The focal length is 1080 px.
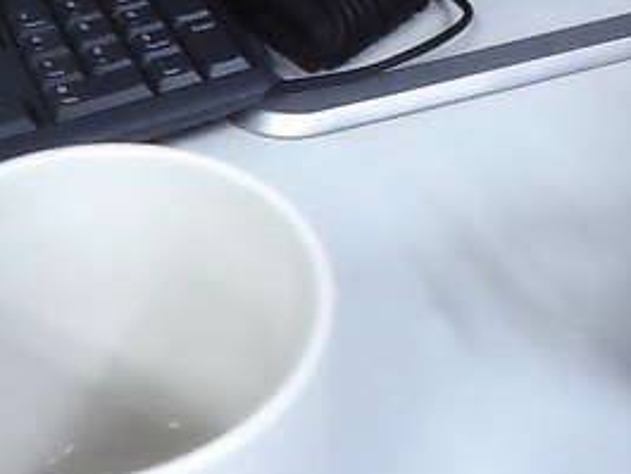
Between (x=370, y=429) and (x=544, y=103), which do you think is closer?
(x=370, y=429)

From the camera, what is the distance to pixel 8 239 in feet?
0.691

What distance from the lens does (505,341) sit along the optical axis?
0.334 metres

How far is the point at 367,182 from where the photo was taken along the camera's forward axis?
0.392 metres

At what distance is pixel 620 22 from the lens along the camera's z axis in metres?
0.452

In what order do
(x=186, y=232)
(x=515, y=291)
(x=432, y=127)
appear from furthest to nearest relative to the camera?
(x=432, y=127), (x=515, y=291), (x=186, y=232)

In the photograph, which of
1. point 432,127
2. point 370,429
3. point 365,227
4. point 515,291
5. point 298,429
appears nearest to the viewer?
point 298,429

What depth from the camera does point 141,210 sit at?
0.214 metres

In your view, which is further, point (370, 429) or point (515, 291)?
point (515, 291)

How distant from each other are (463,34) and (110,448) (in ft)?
0.881

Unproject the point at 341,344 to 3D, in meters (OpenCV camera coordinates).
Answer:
(0.008, 0.033, 0.335)

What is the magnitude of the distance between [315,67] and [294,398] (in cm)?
28.7

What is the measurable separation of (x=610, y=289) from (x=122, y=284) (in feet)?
0.601

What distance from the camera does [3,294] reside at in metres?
0.216

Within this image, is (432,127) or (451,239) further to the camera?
(432,127)

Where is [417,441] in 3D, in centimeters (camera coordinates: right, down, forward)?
(2.9, 5.8, 30.7)

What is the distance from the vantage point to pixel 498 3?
47.7 cm

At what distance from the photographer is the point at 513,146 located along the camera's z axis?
1.329 ft

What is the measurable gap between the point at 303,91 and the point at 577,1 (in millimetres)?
139

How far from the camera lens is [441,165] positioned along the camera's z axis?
39.8 cm

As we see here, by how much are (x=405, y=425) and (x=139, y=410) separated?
0.092 meters

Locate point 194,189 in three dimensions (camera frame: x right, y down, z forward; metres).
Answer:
(-0.023, -0.009, 0.207)
